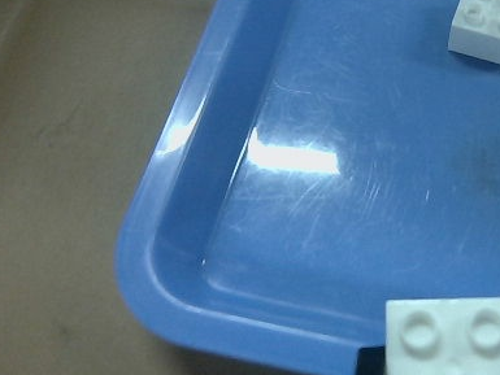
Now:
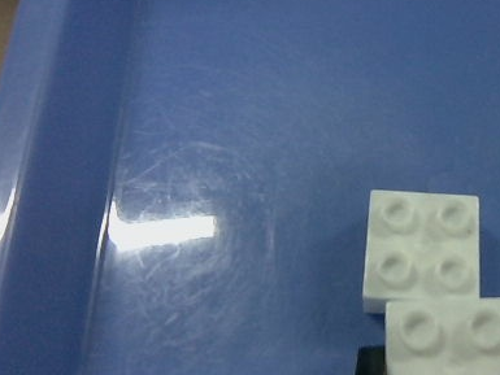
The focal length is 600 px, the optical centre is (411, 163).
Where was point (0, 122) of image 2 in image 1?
out of view
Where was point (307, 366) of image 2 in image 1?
[408, 69]
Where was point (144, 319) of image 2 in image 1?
[321, 26]
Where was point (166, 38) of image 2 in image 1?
out of view
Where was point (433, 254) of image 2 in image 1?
[497, 14]
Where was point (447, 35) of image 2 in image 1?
out of view
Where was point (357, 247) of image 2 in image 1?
[452, 17]
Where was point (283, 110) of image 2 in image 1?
out of view
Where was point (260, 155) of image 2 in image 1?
out of view
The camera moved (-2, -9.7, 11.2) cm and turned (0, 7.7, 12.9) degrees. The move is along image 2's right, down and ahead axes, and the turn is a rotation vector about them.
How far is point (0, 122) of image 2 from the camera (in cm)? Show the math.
In image 1: out of view, so can't triangulate
Depth ≈ 16.9 cm
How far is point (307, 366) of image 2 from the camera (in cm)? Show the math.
In image 1: (408, 69)
Lens distortion: small
Without the rotation = (408, 69) rotated by (0, -7.7, -12.9) degrees = (306, 80)
Parallax in y = 80 − 366 = -286 px
Pixels from centre = 80 − 163 = -83 px
Depth = (focal length × move down − pixels from centre × move ahead) ÷ parallax = (600 × (-9.7) − (-83) × 11.2) ÷ (-286) = (-5820 − (-929.6)) ÷ (-286) = -4890.4 ÷ (-286) = 17.1 cm
